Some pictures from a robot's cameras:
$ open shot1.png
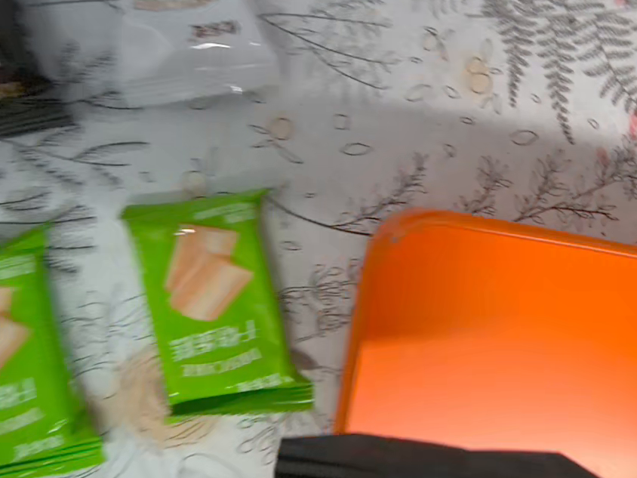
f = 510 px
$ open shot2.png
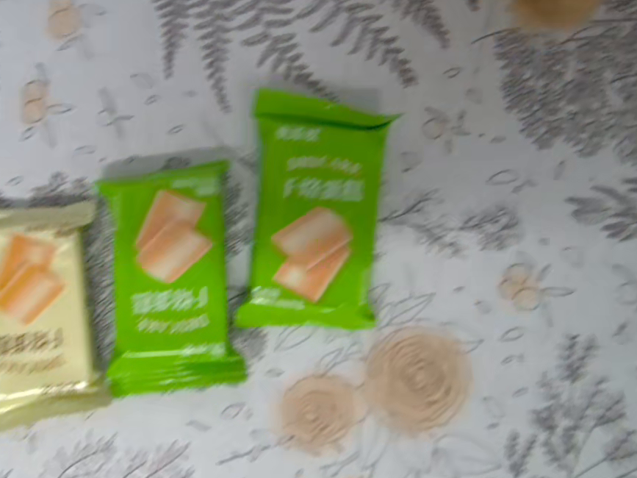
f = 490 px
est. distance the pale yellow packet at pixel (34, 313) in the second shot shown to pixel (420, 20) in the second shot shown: 19.0 centimeters
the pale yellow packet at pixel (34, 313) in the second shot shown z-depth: 16.9 centimeters
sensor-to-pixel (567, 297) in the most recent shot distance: 23.5 centimeters
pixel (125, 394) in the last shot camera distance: 17.9 centimeters
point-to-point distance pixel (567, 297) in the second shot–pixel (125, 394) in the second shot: 17.8 centimeters
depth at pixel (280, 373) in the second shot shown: 20.5 centimeters
